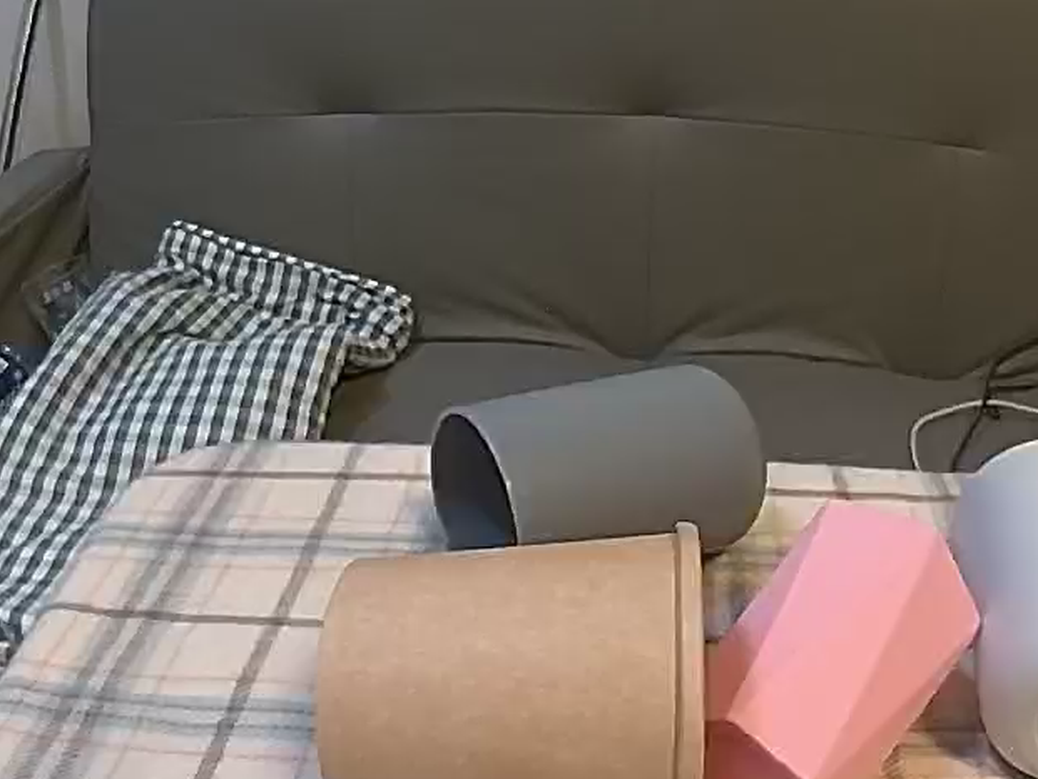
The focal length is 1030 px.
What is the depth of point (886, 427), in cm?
88.1
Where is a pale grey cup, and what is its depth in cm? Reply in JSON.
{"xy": [654, 450], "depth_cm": 33.2}
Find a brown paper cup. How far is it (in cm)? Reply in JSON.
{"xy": [515, 699], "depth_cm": 22.4}
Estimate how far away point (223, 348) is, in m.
0.828
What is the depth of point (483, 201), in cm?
94.7
